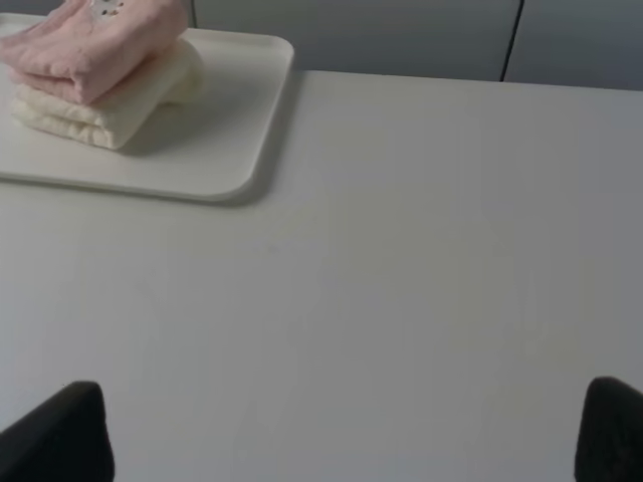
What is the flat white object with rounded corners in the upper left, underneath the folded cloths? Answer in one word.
Tray
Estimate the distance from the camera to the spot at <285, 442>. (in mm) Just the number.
383
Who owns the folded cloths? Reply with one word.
Unknown
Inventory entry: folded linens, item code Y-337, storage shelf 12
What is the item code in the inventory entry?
The item code is Y-337.
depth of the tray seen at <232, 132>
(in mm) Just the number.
592
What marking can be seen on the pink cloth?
Small grey and white spots
